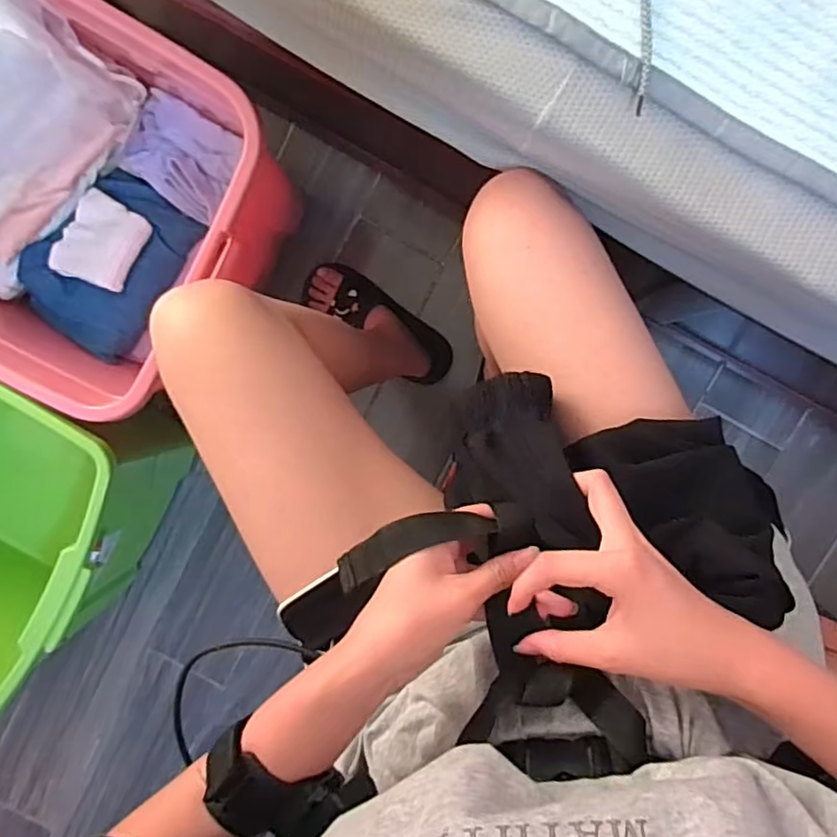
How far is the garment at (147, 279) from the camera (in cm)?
82.2
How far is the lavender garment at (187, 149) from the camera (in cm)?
82.9
